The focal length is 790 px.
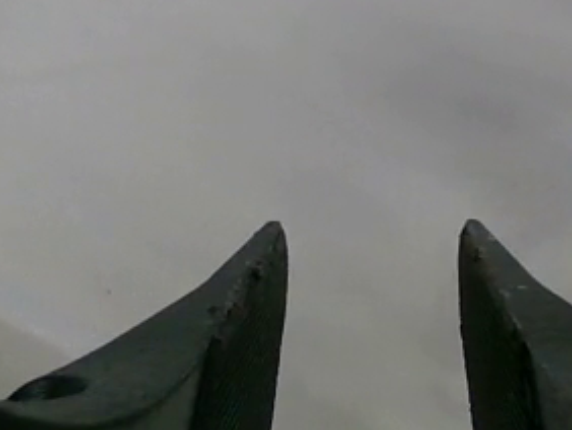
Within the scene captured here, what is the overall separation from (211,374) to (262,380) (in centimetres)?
3.8

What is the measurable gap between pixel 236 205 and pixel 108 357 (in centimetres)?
35.1

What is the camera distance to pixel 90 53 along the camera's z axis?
1.565ft

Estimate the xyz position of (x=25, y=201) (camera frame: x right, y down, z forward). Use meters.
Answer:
(-0.141, -0.008, 0.451)

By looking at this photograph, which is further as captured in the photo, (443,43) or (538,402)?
(443,43)

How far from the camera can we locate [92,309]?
0.430m

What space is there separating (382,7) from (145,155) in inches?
6.55

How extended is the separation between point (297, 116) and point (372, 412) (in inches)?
6.60

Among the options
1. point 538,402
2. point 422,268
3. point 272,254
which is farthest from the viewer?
point 422,268

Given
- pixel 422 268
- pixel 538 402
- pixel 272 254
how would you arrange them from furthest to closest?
pixel 422 268 > pixel 272 254 > pixel 538 402

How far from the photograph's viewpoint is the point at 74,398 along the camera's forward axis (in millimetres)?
76

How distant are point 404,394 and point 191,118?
193 millimetres

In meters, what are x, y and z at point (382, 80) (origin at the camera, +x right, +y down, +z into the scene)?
(0.057, -0.079, 0.459)

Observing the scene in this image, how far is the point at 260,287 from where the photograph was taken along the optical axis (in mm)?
118

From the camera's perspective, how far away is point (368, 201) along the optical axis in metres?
0.438

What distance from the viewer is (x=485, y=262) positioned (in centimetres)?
12.1

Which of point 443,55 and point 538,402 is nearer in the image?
point 538,402

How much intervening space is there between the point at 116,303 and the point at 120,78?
0.432ft

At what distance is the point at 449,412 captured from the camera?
40.3 cm

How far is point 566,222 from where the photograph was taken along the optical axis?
428 mm

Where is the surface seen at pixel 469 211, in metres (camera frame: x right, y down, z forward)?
(0.102, -0.002, 0.433)

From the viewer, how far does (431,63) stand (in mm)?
461

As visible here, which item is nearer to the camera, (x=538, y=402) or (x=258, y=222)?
(x=538, y=402)
